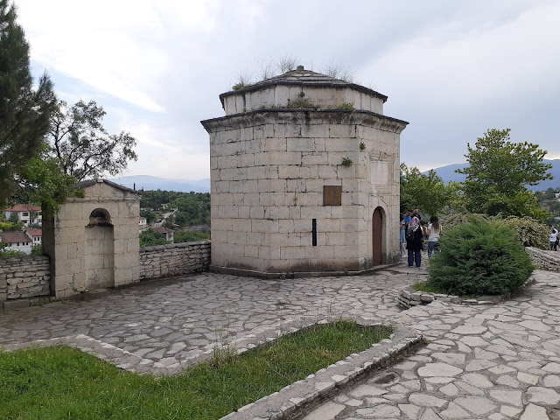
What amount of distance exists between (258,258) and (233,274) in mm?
996

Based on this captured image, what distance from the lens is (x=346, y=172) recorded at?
403 inches

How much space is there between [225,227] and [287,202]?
2.05 m

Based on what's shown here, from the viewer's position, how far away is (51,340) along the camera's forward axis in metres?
5.40

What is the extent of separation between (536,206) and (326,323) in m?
21.2

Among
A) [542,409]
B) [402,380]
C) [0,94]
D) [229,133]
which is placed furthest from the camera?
[229,133]

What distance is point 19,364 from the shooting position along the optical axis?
4148mm

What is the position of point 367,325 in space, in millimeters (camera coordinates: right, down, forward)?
(1262, 1667, 5668)

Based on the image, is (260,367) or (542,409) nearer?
(542,409)

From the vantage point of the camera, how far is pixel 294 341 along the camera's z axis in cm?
504

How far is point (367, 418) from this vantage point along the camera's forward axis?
3234mm

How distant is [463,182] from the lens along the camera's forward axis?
23.0 m

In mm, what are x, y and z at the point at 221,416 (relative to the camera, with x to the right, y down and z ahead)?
(-485, 1724, 3258)

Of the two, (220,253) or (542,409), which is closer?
(542,409)

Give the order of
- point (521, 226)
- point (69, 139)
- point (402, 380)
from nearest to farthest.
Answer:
point (402, 380), point (521, 226), point (69, 139)

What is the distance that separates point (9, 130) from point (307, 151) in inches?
250

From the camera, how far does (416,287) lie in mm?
7633

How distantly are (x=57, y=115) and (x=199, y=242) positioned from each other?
11.1 meters

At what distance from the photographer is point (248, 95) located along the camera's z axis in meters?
10.8

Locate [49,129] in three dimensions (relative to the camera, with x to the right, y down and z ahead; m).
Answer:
(-4.10, -1.44, 6.96)

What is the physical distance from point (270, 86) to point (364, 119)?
2619mm

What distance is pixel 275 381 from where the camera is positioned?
3926 millimetres

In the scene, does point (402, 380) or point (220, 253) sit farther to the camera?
point (220, 253)
